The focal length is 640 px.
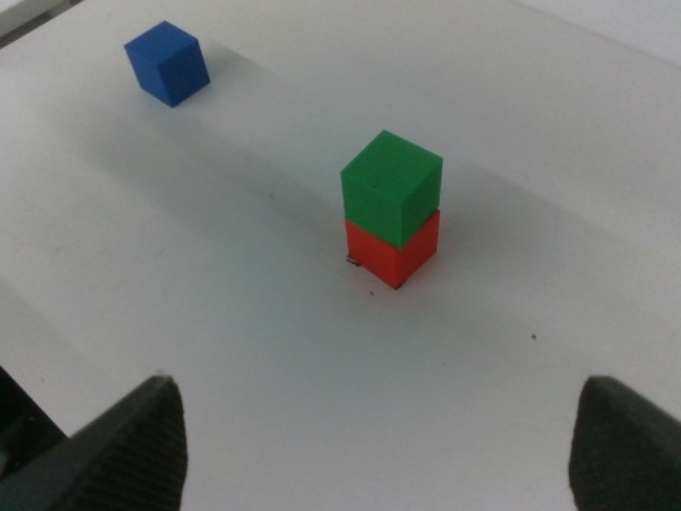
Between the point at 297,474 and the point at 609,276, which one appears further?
the point at 609,276

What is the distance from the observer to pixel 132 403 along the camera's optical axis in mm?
101

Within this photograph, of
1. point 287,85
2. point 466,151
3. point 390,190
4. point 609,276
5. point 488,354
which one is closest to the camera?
point 390,190

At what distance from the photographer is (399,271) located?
46.7cm

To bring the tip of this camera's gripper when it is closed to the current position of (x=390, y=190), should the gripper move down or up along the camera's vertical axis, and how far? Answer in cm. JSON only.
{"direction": "up", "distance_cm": 7.3}

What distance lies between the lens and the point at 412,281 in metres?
0.49

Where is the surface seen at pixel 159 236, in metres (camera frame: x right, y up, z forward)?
(-0.149, 0.016, 0.531)

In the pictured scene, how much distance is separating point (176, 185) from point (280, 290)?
14.8 centimetres

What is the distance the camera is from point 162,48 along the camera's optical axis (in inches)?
23.39

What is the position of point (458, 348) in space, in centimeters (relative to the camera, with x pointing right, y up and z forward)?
(8.4, -6.6, 45.5)

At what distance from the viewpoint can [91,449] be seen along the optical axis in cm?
8.7

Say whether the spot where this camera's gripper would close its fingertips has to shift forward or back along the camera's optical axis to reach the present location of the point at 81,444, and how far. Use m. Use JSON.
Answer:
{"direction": "back", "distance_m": 0.030}

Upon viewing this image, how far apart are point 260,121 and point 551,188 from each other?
0.27 m

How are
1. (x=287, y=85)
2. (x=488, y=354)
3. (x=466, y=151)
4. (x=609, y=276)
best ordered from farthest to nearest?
(x=287, y=85), (x=466, y=151), (x=609, y=276), (x=488, y=354)

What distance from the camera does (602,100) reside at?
585mm

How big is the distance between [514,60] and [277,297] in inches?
13.25

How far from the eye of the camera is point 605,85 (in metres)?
0.59

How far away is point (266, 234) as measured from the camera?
0.52 metres

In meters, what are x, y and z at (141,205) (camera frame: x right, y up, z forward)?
(-0.171, 0.043, 0.553)

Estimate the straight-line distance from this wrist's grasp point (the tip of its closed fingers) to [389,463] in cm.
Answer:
31.3

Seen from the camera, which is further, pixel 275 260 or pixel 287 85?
pixel 287 85

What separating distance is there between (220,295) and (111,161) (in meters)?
0.19

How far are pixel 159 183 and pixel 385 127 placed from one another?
20.7cm

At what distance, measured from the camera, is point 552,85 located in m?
0.60

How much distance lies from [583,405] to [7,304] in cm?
49.4

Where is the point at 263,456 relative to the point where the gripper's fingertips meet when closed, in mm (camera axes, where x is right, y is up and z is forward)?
(-58, -100, 303)

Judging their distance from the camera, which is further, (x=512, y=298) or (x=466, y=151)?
(x=466, y=151)
